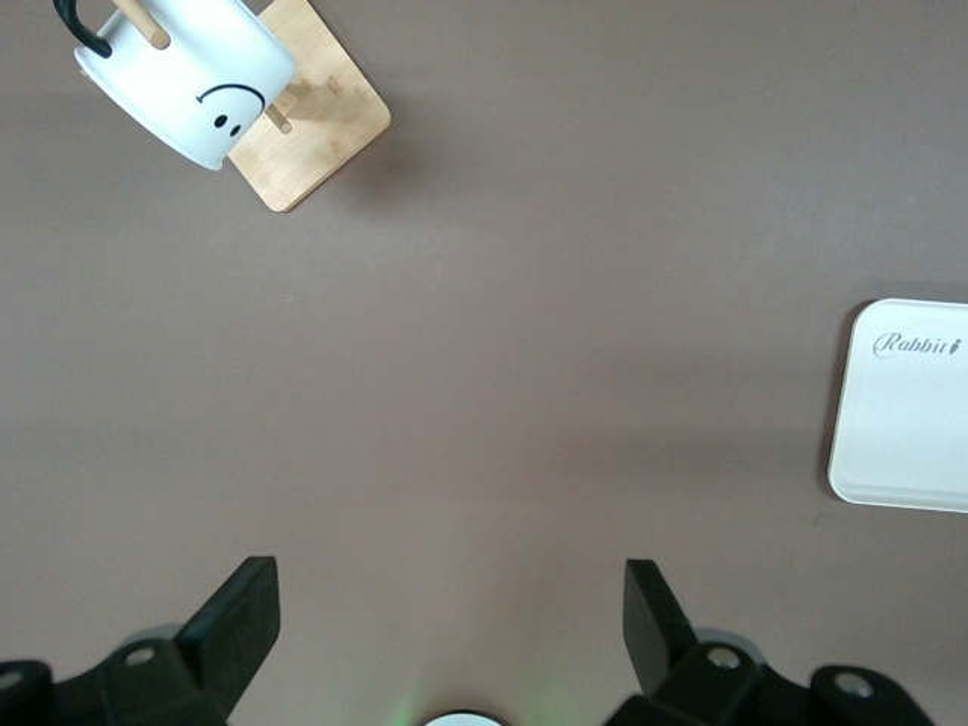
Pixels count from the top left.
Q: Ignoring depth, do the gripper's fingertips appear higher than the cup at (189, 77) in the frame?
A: No.
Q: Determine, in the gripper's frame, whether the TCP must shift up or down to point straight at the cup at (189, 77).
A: Up.
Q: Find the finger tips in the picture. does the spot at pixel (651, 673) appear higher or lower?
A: Lower.
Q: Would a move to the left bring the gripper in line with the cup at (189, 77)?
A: Yes.
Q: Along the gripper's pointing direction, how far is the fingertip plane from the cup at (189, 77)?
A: Roughly 18.3 centimetres.
